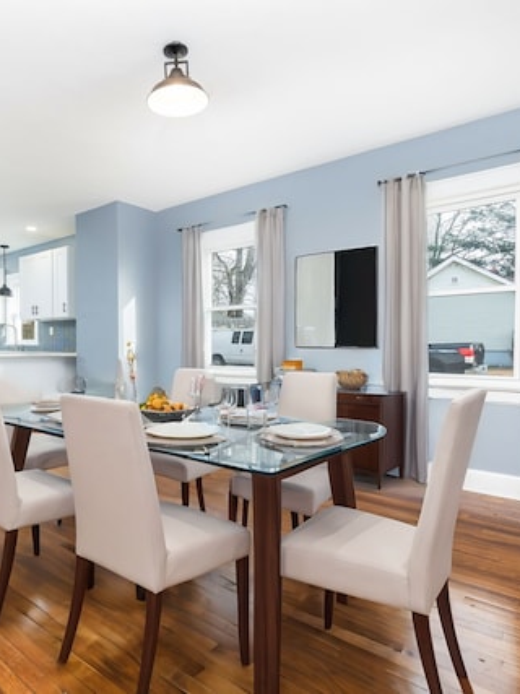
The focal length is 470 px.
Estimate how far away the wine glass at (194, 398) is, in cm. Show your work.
Endpoints: (197, 373), (192, 414)
True span ~ 21.2 cm
Span in the image = sqrt((197 - 192)**2 + (414 - 373)**2) = 41 px
Depth = focal length * true span / span in the image = 470 * 21.2 / 41 = 243.0 cm
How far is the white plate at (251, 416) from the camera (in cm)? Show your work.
Endpoints: (219, 415), (276, 418)
True span ~ 25.4 cm
Span in the image = sqrt((276 - 219)**2 + (418 - 415)**2) = 57 px
Depth = focal length * true span / span in the image = 470 * 25.4 / 57 = 209.4 cm
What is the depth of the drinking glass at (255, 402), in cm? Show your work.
Endpoints: (255, 383), (258, 427)
True span ~ 19.1 cm
Span in the image = sqrt((258 - 255)**2 + (427 - 383)**2) = 44 px
Depth = focal length * true span / span in the image = 470 * 19.1 / 44 = 204.0 cm
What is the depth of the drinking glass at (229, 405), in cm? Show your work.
Endpoints: (231, 385), (226, 424)
True span ~ 17.7 cm
Span in the image = sqrt((231 - 226)**2 + (424 - 385)**2) = 39 px
Depth = focal length * true span / span in the image = 470 * 17.7 / 39 = 213.3 cm
